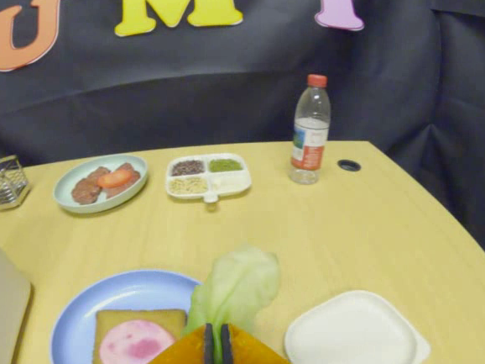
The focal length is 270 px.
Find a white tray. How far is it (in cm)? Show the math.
Pixel: (230, 182)
Opposite edges: (165, 182), (249, 174)
Size in the image = sqrt((249 - 165)^2 + (182 - 174)^2) = 84 px
True size ≈ 16.3 cm
Distance from the camera = focal length * true size / size in the image = 270 * 16.3 / 84 = 52.4 cm
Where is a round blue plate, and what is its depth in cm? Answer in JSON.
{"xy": [143, 289], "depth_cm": 29.9}
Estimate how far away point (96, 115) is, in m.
0.69
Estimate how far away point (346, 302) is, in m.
0.28
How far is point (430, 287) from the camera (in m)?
0.28
